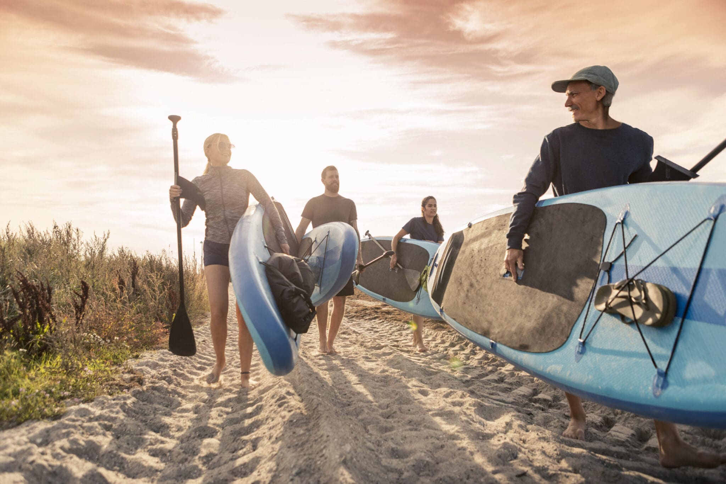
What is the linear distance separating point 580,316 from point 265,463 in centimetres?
192

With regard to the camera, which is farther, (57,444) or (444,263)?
(444,263)

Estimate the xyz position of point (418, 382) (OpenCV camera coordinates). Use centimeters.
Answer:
(49, 126, 399)

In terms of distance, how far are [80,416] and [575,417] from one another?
124 inches

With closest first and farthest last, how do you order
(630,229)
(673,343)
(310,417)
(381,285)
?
(673,343)
(630,229)
(310,417)
(381,285)

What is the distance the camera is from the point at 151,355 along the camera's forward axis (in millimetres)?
4766

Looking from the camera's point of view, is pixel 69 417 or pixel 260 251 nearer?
pixel 69 417

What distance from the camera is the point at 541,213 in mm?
2902

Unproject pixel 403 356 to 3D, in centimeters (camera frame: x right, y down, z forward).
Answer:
(47, 135, 521)

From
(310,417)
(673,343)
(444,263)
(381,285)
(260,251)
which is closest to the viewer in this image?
(673,343)

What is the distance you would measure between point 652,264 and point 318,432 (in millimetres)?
2061

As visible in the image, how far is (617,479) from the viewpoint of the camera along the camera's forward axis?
214cm

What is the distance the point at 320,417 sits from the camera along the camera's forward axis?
2936 millimetres

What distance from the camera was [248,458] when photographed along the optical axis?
8.30 ft

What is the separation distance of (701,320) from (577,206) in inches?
37.4

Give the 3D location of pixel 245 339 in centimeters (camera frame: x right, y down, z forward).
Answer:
(-102, 85, 386)

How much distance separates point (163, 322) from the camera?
6.45 m

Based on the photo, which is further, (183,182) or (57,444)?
(183,182)

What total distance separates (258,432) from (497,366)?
299cm

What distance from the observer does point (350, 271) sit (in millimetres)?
4578

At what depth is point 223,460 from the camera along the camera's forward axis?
2592 mm

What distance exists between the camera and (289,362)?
2.72 metres

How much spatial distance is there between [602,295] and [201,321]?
7225 mm
